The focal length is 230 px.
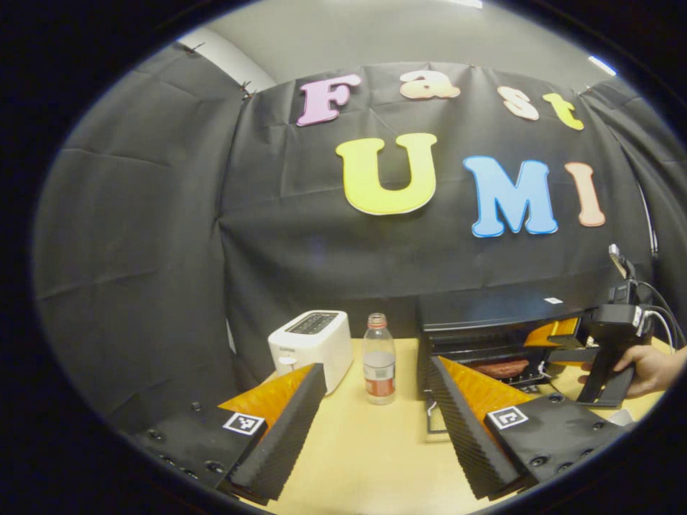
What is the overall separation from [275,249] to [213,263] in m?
0.25

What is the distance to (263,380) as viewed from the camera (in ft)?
2.92

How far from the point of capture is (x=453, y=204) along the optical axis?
67.7 centimetres

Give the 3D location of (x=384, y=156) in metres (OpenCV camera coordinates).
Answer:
(0.139, -0.415, 0.740)

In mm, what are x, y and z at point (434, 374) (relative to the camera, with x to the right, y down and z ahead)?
(56, 85, 119)

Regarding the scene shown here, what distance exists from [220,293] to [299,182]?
553 mm

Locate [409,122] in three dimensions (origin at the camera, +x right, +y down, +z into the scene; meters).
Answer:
(0.238, -0.597, 0.715)

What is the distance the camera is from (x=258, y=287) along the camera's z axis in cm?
84.6

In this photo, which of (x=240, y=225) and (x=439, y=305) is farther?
(x=240, y=225)

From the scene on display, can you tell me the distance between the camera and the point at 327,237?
781 mm

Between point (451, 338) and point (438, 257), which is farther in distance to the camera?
point (438, 257)

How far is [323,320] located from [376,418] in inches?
11.74

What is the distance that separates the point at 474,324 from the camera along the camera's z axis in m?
0.34

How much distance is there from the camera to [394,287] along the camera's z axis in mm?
738

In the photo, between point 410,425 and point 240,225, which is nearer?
point 410,425

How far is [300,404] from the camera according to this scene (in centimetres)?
8.9

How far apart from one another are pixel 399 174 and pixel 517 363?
72.7cm

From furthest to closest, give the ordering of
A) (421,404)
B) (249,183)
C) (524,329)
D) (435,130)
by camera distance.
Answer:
(249,183), (435,130), (421,404), (524,329)

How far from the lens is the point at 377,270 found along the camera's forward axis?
2.460 feet

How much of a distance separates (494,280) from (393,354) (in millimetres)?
507

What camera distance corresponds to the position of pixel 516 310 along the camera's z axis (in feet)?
1.17

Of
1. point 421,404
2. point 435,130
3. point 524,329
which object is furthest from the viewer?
point 435,130

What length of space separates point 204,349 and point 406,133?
3.770 ft
